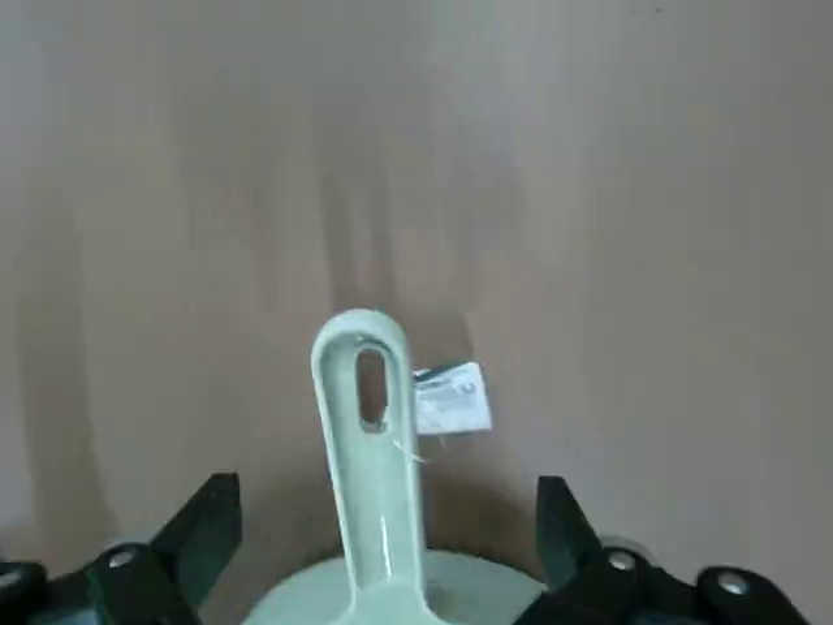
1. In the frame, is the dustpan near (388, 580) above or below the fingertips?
In the frame, the dustpan near (388, 580) is below the fingertips.
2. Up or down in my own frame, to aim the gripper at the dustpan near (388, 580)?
Shift down.
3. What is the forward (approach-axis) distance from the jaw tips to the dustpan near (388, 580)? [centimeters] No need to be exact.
It's 4cm.
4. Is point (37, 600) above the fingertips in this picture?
No.
